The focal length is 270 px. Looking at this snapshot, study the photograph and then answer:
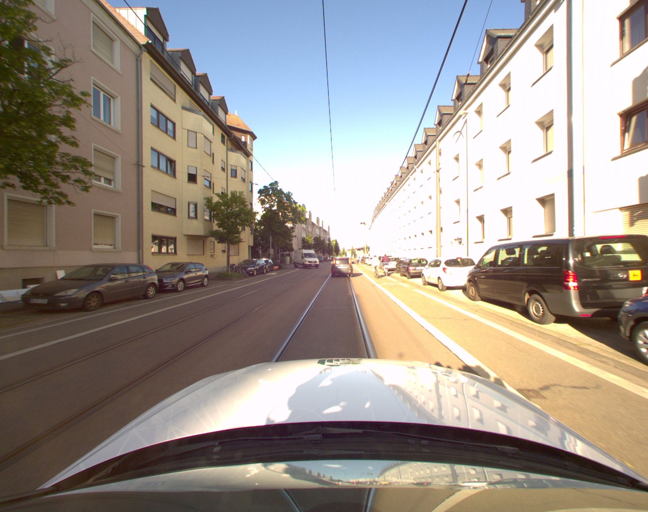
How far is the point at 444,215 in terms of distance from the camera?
2071cm

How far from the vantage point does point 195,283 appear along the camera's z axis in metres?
15.5

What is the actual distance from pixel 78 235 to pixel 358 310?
13308 mm

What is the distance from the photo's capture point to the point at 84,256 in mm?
13195

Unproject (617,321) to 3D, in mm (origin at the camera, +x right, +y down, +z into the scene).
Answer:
(4647, 1018, 4102)

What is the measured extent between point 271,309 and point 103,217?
12.0 metres

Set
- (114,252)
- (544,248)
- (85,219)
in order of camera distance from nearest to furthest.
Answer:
1. (544,248)
2. (85,219)
3. (114,252)

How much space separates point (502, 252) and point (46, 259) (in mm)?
16622

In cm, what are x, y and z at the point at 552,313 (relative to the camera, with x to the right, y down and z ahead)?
(486, 120, 558)

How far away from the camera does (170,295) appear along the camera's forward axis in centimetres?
1300

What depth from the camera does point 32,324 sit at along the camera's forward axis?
24.5 ft

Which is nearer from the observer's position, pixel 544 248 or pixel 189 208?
pixel 544 248

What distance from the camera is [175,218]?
19.9m

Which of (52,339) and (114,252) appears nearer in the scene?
(52,339)

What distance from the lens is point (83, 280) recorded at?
9344 mm

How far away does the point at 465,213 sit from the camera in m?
17.2

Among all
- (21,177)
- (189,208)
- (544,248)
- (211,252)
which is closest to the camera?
(544,248)

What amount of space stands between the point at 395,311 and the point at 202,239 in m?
20.4

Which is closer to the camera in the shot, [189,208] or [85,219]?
[85,219]

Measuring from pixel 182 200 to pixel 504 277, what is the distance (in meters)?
21.0

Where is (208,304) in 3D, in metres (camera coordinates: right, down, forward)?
(-3.87, 1.61, 9.47)

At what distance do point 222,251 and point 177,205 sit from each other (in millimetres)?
7886

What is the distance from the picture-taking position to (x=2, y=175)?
695cm
